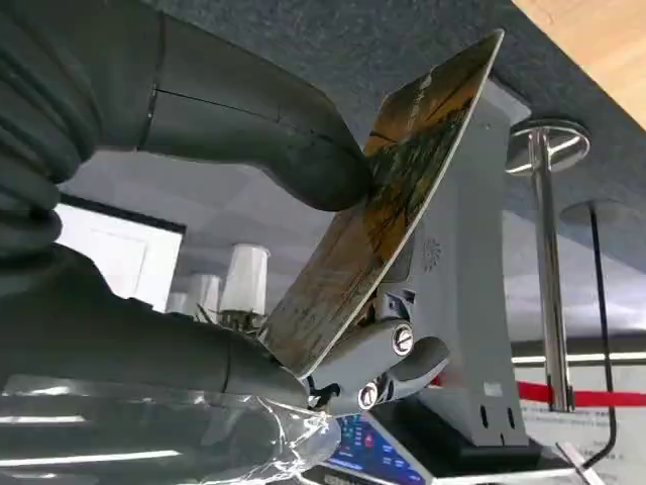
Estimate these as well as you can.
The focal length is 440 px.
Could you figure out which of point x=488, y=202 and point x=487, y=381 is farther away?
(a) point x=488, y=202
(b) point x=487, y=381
(a) point x=488, y=202
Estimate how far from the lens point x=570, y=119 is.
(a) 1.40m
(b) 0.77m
(a) 1.40m
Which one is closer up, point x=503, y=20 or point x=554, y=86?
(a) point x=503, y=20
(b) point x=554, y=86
(a) point x=503, y=20
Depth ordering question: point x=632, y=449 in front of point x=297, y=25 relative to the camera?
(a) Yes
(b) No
(b) No
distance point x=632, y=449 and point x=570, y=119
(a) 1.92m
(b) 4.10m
(b) 4.10m
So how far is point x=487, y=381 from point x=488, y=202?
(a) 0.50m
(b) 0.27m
(a) 0.50m
